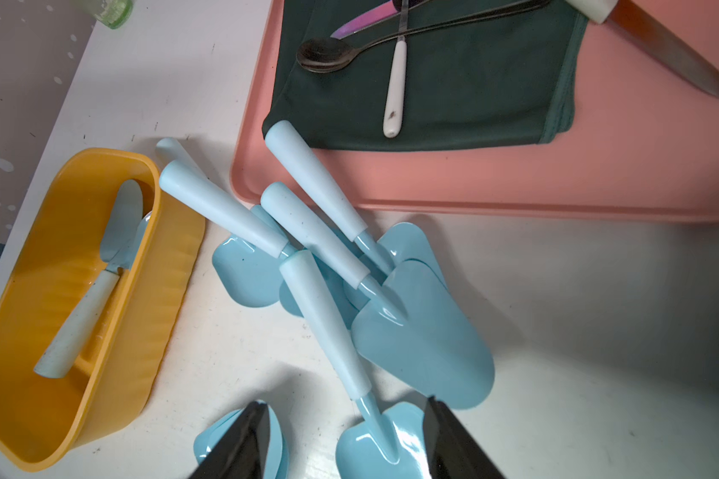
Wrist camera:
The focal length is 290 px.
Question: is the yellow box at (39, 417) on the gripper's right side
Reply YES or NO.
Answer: NO

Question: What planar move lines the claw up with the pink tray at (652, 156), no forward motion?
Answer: To aim the arm at the pink tray, jog it 196 millimeters right and 57 millimeters up.

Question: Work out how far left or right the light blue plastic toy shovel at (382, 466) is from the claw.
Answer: With respect to the gripper tips, the lateral displacement of the light blue plastic toy shovel at (382, 466) is 26 millimeters right.

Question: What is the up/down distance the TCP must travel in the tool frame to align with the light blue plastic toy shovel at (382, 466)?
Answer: To bring the jaws onto the light blue plastic toy shovel at (382, 466) vertically in the wrist view, the gripper should travel 121 millimeters down.

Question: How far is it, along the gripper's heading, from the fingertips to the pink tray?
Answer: Depth-wise, along the approach, the pink tray lies in front of the fingers by 127 millimeters.

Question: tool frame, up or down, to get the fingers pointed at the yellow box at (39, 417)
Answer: In gripper coordinates, the vertical direction toward the yellow box at (39, 417) is down.

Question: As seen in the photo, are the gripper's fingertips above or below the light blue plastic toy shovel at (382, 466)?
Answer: The gripper's fingertips appear above the light blue plastic toy shovel at (382, 466) in the photo.

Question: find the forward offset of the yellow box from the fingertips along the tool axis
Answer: Counting only the direction the gripper points, the yellow box is ahead of the jaw tips by 104 millimeters.

